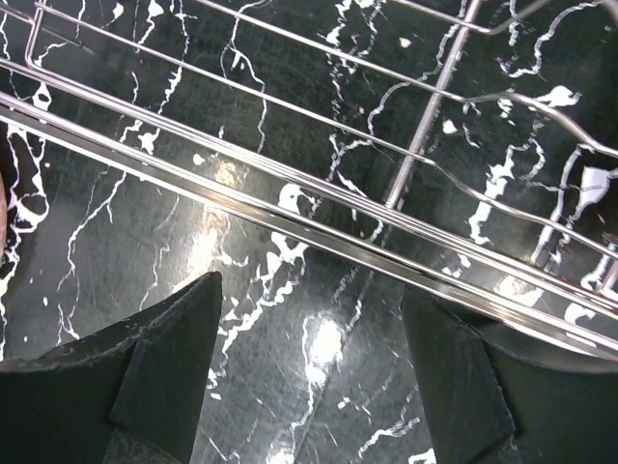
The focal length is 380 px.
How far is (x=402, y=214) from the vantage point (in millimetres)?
205

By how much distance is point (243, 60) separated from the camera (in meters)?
0.201

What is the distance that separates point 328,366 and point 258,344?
0.142 ft

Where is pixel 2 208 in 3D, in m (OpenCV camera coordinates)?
(-0.183, -0.016, 0.221)

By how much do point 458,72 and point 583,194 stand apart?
9.1cm

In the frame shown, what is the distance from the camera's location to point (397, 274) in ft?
0.687

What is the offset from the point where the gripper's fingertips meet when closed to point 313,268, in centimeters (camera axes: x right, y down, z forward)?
(0.2, -0.1, 6.4)

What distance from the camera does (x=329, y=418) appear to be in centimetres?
22.5

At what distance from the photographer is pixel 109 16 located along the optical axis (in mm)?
205

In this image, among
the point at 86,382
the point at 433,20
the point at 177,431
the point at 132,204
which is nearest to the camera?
the point at 86,382

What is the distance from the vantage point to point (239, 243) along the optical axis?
0.215 metres

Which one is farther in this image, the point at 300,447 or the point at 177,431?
the point at 300,447

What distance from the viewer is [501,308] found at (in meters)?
0.206

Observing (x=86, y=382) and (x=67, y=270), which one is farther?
(x=67, y=270)

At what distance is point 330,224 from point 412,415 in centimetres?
12.2

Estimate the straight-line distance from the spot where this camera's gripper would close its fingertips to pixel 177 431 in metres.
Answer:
0.068

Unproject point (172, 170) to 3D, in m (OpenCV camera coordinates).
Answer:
(-0.079, -0.037, 0.213)

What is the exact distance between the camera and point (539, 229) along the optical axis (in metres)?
0.199

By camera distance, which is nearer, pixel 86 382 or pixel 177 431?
pixel 86 382

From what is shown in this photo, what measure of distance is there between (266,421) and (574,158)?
227mm

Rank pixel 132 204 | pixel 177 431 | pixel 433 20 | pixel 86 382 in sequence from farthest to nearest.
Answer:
pixel 132 204, pixel 433 20, pixel 177 431, pixel 86 382

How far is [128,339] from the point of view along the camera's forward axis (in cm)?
8.5

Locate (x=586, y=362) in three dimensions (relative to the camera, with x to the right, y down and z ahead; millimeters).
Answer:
(49, 23, 67)

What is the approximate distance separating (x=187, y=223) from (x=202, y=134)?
0.051 m

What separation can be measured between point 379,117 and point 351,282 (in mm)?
91

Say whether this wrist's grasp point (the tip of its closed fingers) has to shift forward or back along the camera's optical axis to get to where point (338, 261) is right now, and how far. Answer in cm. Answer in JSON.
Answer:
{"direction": "forward", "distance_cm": 6.2}

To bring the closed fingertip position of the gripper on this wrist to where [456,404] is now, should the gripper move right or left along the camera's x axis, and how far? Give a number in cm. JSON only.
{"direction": "right", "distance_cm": 3.7}
